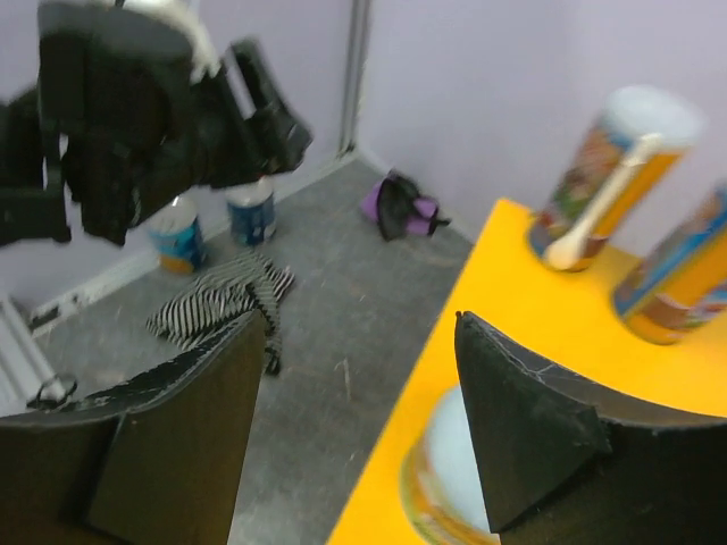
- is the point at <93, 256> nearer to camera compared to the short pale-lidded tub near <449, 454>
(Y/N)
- N
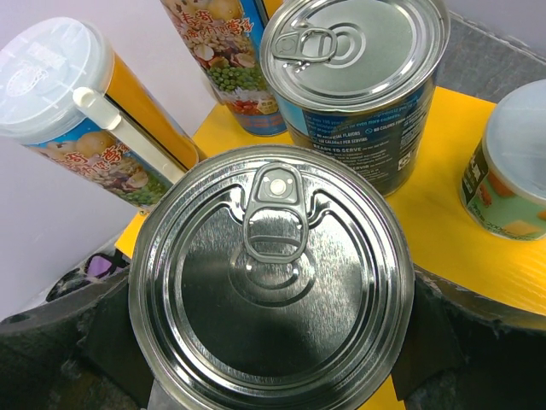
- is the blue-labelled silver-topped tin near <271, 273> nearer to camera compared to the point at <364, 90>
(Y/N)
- Y
